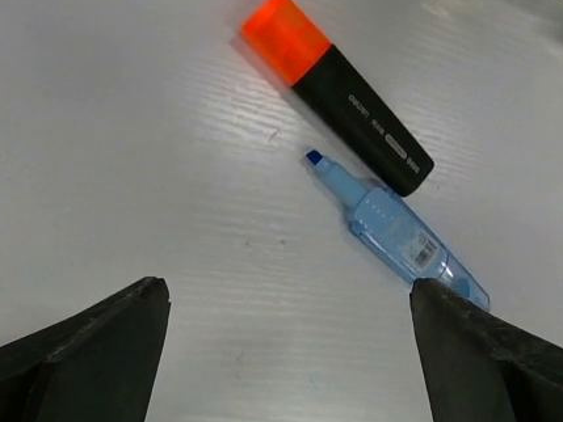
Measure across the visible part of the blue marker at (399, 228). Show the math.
Real size ≈ 2.6 cm
Opposite edges: (374, 254), (414, 214)
Apparent size = √((414 − 374)² + (254 − 214)²) = 57 px
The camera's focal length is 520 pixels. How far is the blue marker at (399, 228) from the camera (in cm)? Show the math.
Depth = focal length × real size / apparent size = 520 × 2.6 / 57 = 23.7 cm
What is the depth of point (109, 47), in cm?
20.3
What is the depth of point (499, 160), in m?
0.26
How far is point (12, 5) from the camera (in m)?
0.19
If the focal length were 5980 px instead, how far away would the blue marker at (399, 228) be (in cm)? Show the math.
Depth = focal length × real size / apparent size = 5980 × 2.6 / 57 = 272.8 cm
